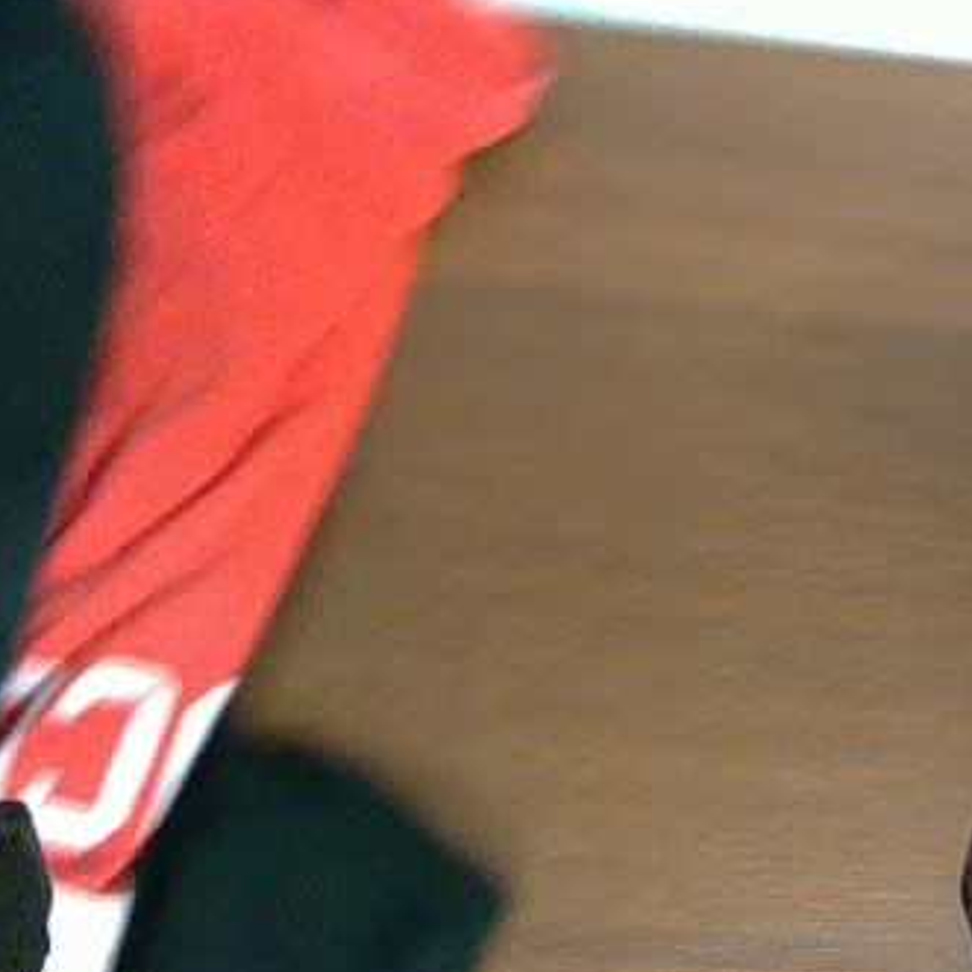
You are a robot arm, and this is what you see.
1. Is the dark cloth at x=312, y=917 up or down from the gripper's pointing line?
down
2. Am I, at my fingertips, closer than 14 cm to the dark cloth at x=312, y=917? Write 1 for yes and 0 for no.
0
